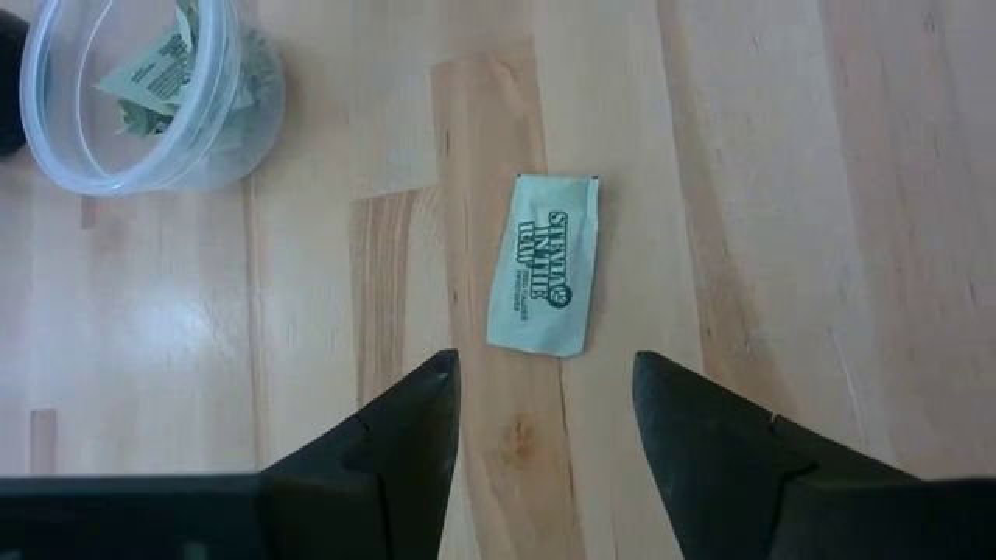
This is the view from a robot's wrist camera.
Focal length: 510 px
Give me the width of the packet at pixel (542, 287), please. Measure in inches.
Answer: My estimate is 1.4 inches.
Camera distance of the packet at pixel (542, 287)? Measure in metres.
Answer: It's about 0.174 metres away.
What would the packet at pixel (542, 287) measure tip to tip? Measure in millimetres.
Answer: Roughly 63 millimetres.
